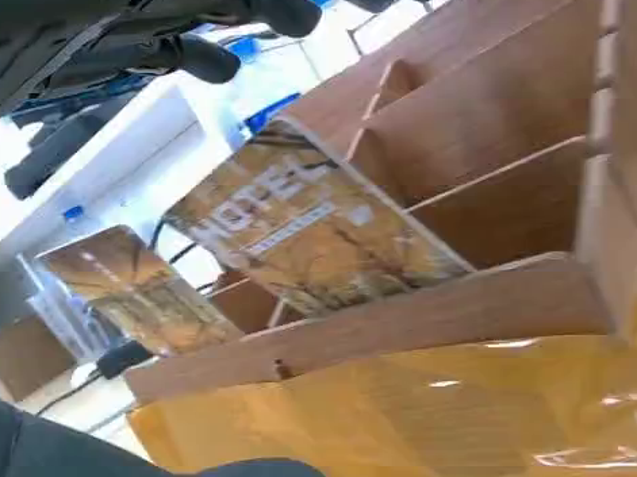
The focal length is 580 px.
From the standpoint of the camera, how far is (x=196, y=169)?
0.643 metres

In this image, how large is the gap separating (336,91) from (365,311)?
0.178 metres

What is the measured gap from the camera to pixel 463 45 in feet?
0.823

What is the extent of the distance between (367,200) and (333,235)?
0.015 meters

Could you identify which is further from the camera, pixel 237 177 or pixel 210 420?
pixel 210 420

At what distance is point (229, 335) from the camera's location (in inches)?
7.25

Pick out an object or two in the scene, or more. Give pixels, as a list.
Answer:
- box (553, 296)

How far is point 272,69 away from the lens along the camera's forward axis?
501mm

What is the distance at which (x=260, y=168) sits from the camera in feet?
0.396

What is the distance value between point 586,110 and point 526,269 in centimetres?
11.1

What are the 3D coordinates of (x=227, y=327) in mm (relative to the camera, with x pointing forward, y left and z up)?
(181, 28, -28)

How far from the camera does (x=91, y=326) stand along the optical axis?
829 millimetres

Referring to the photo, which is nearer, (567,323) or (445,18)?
(567,323)

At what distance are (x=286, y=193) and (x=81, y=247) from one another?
0.084m

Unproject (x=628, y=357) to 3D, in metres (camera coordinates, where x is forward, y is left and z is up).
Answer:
(0.109, -0.059, -0.023)

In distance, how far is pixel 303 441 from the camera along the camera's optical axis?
17.8cm

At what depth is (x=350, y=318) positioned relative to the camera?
14.6 cm

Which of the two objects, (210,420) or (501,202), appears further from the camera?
(210,420)
